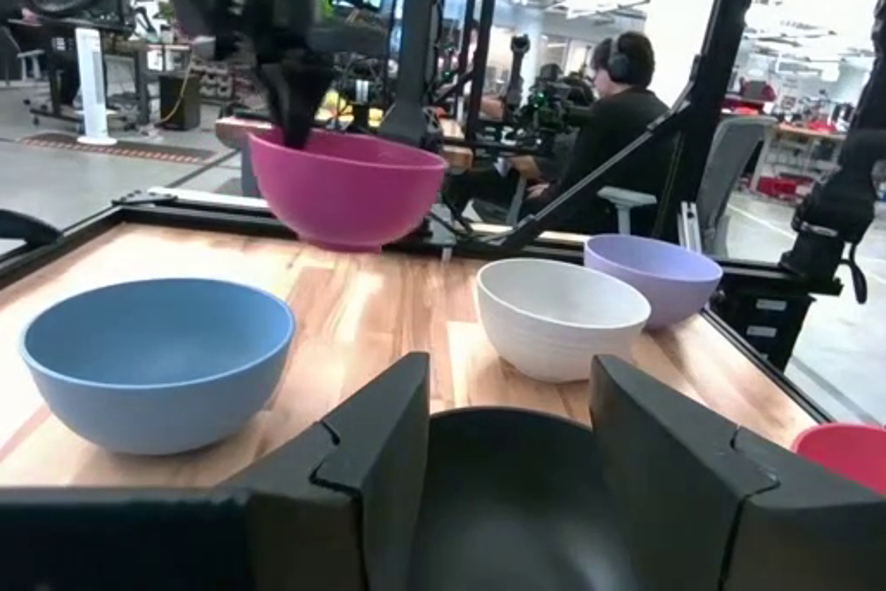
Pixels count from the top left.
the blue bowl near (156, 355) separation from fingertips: 364 mm.
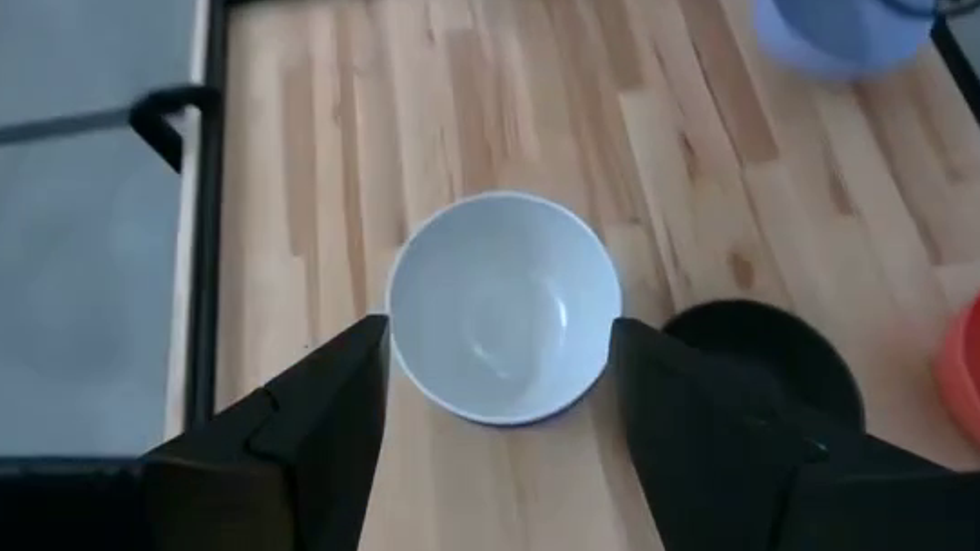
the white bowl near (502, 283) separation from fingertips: 337 mm.
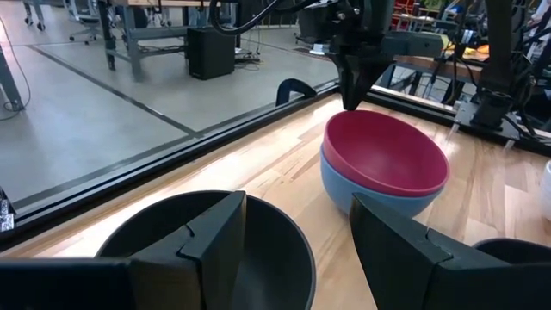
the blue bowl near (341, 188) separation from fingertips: 206 mm.
